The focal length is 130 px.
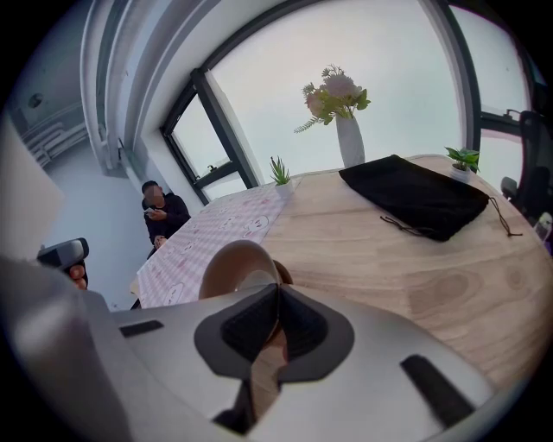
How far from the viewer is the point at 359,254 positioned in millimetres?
178

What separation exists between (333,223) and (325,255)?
81mm

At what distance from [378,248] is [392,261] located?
0.031 metres

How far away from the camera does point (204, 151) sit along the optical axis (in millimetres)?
1194

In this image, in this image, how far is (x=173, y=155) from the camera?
1.274m

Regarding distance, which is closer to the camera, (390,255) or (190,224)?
(390,255)

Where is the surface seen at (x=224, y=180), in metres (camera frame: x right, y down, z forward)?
(-0.602, -0.425, 1.334)

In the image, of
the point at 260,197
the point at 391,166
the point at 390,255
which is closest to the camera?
the point at 390,255

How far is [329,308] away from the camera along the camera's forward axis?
2.59 inches

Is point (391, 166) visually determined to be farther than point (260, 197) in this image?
No

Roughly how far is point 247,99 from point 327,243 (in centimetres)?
110.6

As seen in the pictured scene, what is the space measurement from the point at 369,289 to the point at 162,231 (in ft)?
4.748

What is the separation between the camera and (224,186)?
1391 mm

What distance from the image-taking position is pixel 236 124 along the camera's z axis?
0.902 metres

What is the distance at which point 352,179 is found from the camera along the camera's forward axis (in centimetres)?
33.6

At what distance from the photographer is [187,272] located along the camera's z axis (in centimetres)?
31.3

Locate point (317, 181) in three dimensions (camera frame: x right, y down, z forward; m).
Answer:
(0.140, -0.139, 0.455)
